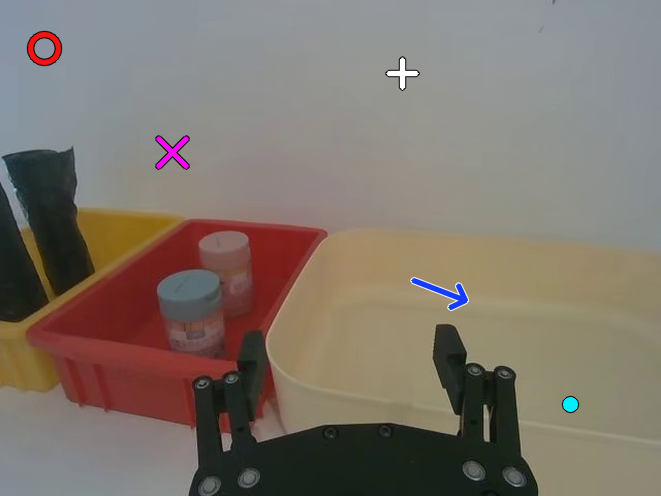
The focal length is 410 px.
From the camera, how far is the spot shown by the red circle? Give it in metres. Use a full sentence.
In this image, the depth of the spot shown by the red circle is roughly 0.51 m.
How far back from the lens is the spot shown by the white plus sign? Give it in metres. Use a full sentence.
The depth at the spot shown by the white plus sign is 0.43 m.
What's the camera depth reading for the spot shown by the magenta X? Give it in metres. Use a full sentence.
The spot shown by the magenta X sits 0.54 m from the camera.
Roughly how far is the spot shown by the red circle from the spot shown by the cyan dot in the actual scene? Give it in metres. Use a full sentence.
From the spot shown by the red circle to the spot shown by the cyan dot it is 0.70 m.
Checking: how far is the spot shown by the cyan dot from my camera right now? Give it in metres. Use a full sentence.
Along the camera's viewing axis, the spot shown by the cyan dot is 0.32 m out.
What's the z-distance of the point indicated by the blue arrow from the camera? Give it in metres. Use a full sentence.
The z-distance from the camera to the point indicated by the blue arrow is 0.45 m.
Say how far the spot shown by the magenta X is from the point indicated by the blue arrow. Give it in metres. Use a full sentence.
A straight line from the spot shown by the magenta X to the point indicated by the blue arrow would be 0.41 m long.
